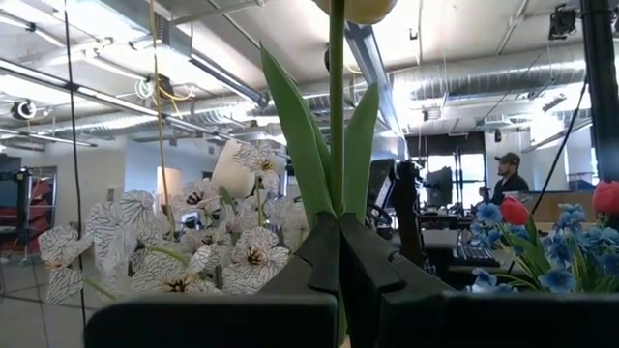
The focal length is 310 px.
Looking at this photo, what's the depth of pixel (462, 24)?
9.7 ft
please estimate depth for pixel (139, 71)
12.2 ft
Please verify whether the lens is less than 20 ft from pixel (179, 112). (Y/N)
Y
